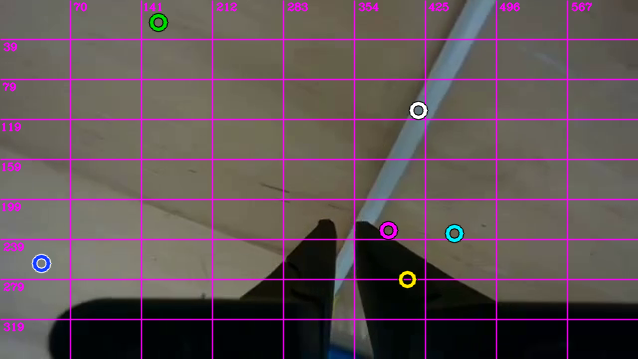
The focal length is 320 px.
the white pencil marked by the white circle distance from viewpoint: 11.0cm
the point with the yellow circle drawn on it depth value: 6.6cm
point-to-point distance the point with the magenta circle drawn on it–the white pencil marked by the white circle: 5.2cm
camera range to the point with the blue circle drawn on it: 15.7cm
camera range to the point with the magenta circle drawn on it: 13.6cm
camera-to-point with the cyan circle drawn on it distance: 13.5cm
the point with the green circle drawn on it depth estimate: 10.1cm
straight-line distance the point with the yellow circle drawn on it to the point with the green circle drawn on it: 10.4cm
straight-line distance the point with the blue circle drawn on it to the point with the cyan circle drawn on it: 19.5cm
